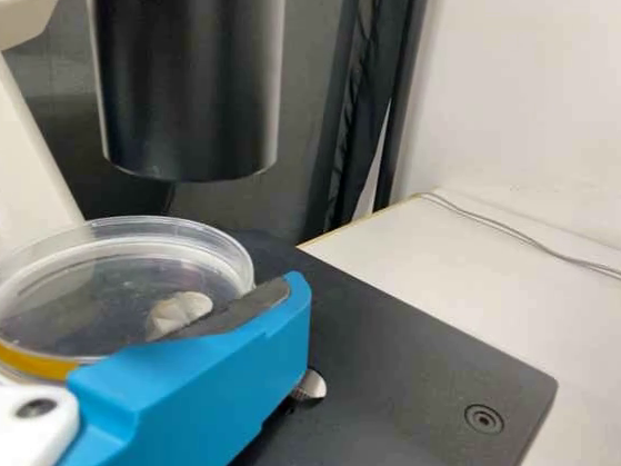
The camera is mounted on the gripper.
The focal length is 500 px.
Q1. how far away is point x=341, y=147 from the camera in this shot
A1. 36.2 in

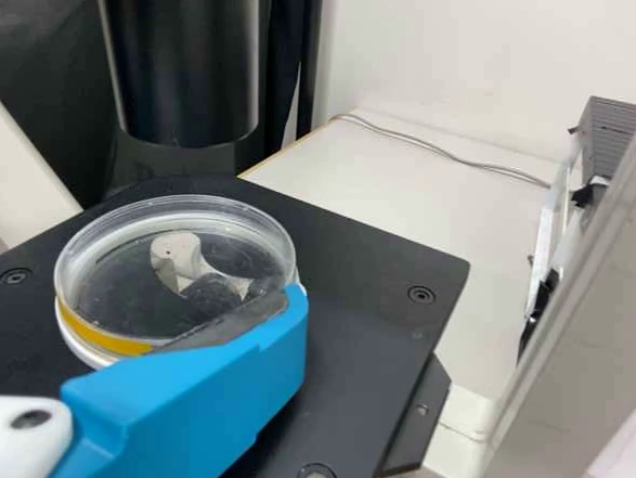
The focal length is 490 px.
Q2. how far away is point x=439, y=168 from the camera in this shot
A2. 28.2 in

